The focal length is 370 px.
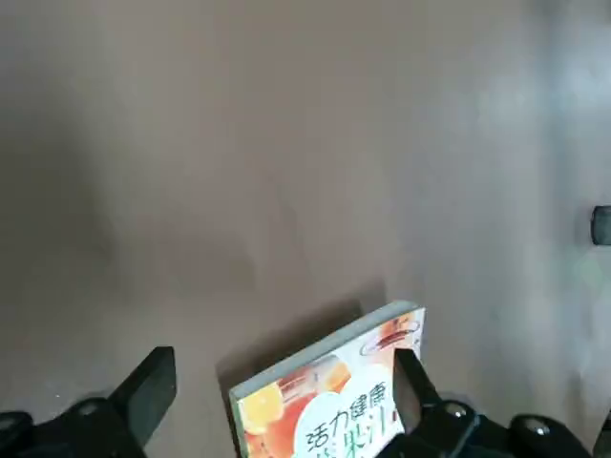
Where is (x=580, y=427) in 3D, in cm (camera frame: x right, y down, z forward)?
(52.4, 37.1, 70.5)

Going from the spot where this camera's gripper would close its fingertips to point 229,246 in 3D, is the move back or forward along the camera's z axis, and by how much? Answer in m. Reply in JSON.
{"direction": "forward", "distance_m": 0.096}

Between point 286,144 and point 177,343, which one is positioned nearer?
point 177,343

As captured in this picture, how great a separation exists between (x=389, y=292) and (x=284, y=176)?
0.519 ft

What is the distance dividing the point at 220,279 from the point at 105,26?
161 millimetres

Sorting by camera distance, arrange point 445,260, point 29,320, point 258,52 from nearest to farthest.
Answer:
point 29,320 → point 258,52 → point 445,260

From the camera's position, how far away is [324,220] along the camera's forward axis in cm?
30.2

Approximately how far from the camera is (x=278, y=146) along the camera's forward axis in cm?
27.3

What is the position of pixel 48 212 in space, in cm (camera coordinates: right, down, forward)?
(-13.3, -1.1, 18.9)

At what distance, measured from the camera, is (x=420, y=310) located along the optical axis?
1.023 ft

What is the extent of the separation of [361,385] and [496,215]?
31.2 cm

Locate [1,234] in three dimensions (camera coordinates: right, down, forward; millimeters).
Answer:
(-148, 0, 178)

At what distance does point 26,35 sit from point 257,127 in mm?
132

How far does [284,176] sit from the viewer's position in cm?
27.7

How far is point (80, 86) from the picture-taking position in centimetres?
19.6

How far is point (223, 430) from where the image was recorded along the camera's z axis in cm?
25.5

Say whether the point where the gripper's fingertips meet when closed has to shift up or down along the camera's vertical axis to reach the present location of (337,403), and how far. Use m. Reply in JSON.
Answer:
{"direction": "down", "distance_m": 0.078}

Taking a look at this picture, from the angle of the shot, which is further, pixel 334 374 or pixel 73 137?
pixel 334 374

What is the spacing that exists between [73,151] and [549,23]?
67.2 centimetres

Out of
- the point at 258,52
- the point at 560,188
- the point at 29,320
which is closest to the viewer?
the point at 29,320

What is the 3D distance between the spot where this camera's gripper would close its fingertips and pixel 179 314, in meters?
0.105

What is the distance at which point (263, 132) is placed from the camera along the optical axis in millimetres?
265

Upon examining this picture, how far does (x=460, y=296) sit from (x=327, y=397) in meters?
0.234

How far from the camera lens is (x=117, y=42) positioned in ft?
0.676

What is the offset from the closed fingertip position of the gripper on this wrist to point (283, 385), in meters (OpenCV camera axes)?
(-0.008, 0.050, 0.090)

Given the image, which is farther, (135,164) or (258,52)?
(258,52)

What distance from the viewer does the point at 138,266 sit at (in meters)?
0.217
